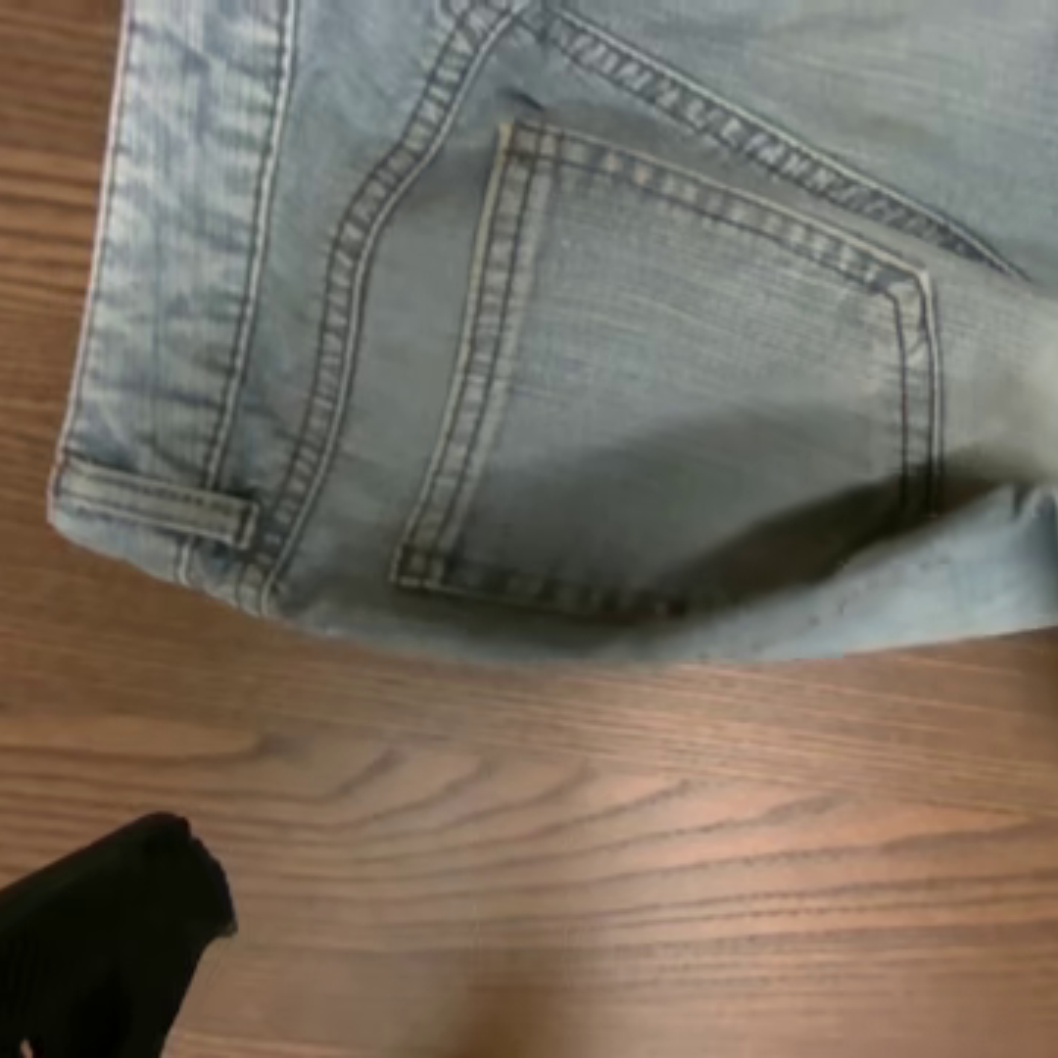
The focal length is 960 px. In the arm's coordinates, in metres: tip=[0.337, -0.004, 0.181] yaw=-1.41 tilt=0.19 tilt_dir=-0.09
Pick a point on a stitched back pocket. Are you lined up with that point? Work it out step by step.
Stitched back pocket: at (656, 386)
Where the gripper would land: (624, 471)
Error right in the image ≈ 0.009 m
Error up in the image ≈ 0.025 m
Image right, in the arm's axes = (cos(yaw), sin(yaw)) = (cos(-1.41), sin(-1.41)) = (0.160, -0.987)
Image up, in the arm's axes = (-sin(yaw), cos(yaw)) = (0.987, 0.160)
Move = error right * image right + error up * image up = 0.009 * (0.160, -0.987) + 0.025 * (0.987, 0.160) = (0.026, -0.005) m
New position = tip + move = (0.337, -0.004) + (0.026, -0.005) = (0.363, -0.009) m
Distance to move = sqrt(0.026^2 + (-0.005)^2) = 0.026 m
Lined up (within 0.02 m)? 0.026 >= 0.02, so no
